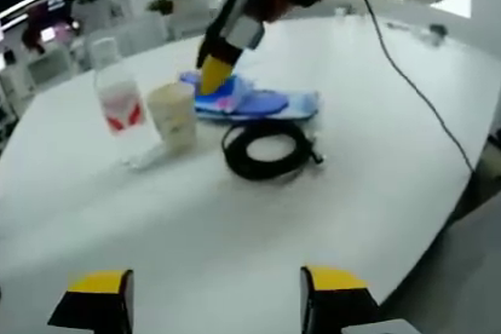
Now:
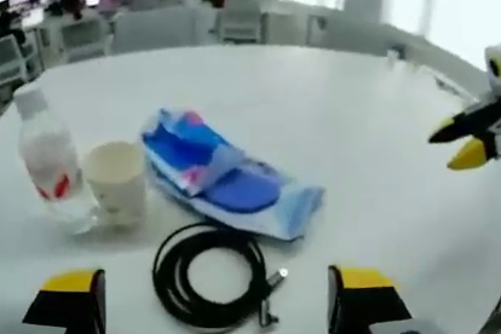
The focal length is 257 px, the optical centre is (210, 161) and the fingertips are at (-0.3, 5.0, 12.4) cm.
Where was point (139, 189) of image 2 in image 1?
[192, 113]
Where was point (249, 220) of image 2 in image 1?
[276, 116]
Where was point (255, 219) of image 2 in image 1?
[280, 114]
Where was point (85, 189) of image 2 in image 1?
[148, 122]
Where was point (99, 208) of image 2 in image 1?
[160, 138]
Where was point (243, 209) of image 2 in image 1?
[268, 112]
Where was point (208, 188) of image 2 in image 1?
[238, 107]
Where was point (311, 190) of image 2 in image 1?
[310, 93]
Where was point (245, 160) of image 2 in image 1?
[253, 91]
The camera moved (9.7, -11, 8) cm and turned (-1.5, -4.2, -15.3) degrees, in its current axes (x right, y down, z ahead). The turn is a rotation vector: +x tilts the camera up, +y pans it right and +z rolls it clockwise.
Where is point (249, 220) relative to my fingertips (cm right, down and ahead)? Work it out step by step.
In image 1: (276, 116)
Lens distortion: small
Without the rotation = (276, 116) rotated by (1.5, 4.2, 15.3) degrees = (307, 130)
Shift in y = 130 − 220 = -90 px
Pixels from centre = 130 − 161 = -31 px
Depth = (focal length × move down − pixels from centre × move ahead) ÷ shift = (257 × (-11) − (-31) × 8) ÷ (-90) = (-2827 − (-248)) ÷ (-90) = -2579 ÷ (-90) = 28.7 cm
Right of the camera ≈ 4.6 cm
Down from the camera ≈ 6.8 cm
Offset = (right, down, depth) − fingertips = (4.6, 6.8, 28.7) − (-0.3, 5.0, 12.4) = (4.9, 1.8, 16.3) cm
Between the fingers? no
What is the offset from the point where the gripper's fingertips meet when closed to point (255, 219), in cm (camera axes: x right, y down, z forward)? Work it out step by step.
In image 1: (280, 114)
Lens distortion: small
Without the rotation = (280, 114) rotated by (1.5, 4.2, 15.3) degrees = (312, 129)
Shift in y = 129 − 219 = -90 px
Pixels from centre = 129 − 161 = -32 px
Depth = (focal length × move down − pixels from centre × move ahead) ÷ shift = (257 × (-11) − (-32) × 8) ÷ (-90) = (-2827 − (-256)) ÷ (-90) = -2571 ÷ (-90) = 28.6 cm
Right of the camera ≈ 5.2 cm
Down from the camera ≈ 6.7 cm
Offset = (right, down, depth) − fingertips = (5.2, 6.7, 28.6) − (-0.3, 5.0, 12.4) = (5.5, 1.7, 16.2) cm
Between the fingers? no
